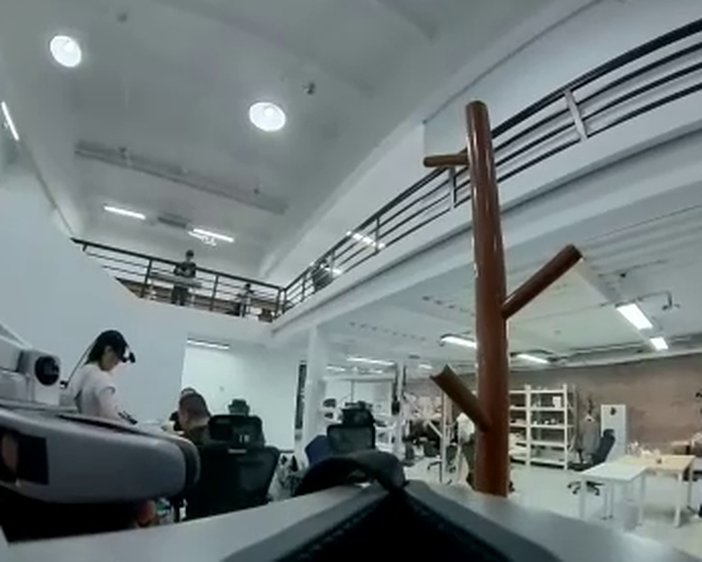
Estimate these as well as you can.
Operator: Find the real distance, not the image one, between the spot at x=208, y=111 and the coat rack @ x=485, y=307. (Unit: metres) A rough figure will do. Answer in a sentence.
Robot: A string stretched from the spot at x=208, y=111 to the coat rack @ x=485, y=307 would measure 5.6 meters.
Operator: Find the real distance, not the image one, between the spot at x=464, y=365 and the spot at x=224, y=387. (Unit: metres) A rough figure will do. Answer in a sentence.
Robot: A string stretched from the spot at x=464, y=365 to the spot at x=224, y=387 would measure 4.8 meters.
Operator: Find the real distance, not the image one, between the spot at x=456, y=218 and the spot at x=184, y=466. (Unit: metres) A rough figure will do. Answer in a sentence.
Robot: A string stretched from the spot at x=456, y=218 to the spot at x=184, y=466 would measure 2.6 meters.
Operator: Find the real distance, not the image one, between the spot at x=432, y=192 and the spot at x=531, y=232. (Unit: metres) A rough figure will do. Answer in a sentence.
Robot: A string stretched from the spot at x=432, y=192 to the spot at x=531, y=232 would measure 1.5 meters.
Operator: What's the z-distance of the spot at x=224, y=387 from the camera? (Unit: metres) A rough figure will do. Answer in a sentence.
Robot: The estimated depth of the spot at x=224, y=387 from the camera is 6.0 meters.
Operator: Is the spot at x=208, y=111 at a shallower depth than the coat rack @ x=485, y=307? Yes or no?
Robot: No.
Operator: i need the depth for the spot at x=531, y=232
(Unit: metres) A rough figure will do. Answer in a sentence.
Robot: The z-distance from the camera to the spot at x=531, y=232 is 1.8 meters.
